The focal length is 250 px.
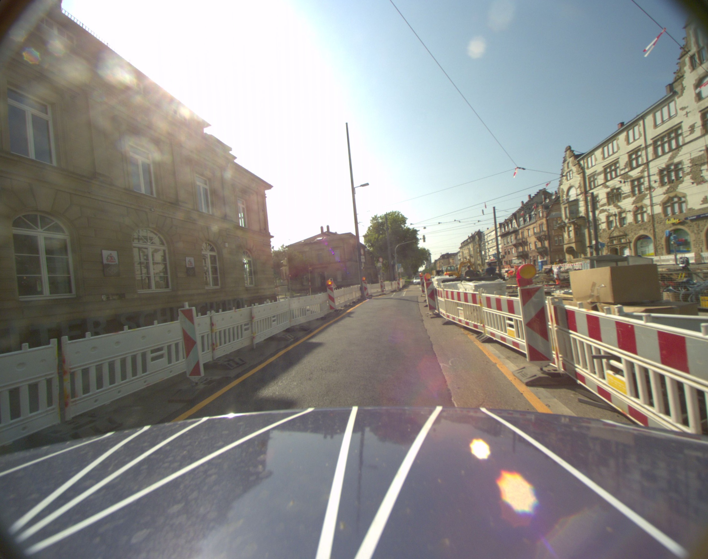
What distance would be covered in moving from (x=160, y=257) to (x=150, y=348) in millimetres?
10382

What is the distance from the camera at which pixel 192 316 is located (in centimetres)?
1205

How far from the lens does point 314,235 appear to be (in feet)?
175

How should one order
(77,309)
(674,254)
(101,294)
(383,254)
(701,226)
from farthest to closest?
(383,254)
(674,254)
(701,226)
(101,294)
(77,309)

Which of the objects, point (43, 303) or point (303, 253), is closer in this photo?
point (43, 303)

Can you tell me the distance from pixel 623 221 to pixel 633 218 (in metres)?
2.30

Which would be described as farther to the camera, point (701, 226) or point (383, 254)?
point (383, 254)

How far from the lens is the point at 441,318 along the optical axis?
27.3 ft

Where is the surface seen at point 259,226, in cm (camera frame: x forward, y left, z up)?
(2006, 777, 451)

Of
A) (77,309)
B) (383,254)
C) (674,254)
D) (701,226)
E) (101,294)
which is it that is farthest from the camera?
(383,254)

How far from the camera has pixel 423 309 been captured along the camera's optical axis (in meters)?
10.8

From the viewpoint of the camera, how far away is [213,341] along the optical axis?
5.08 meters

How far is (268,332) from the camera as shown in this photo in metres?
6.89

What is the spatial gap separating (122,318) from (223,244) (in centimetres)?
697

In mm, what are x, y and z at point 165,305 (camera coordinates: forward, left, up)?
(11382, 8680, -1058)

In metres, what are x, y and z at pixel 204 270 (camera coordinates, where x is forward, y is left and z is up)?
(14.68, 8.89, 0.71)

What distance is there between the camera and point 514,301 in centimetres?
366

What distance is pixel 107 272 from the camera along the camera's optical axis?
9.29m

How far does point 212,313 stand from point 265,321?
8356 mm

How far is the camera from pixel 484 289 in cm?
565

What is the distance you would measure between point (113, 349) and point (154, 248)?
1024 cm

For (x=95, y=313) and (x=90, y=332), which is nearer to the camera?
(x=90, y=332)

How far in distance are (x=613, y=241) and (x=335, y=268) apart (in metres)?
44.0
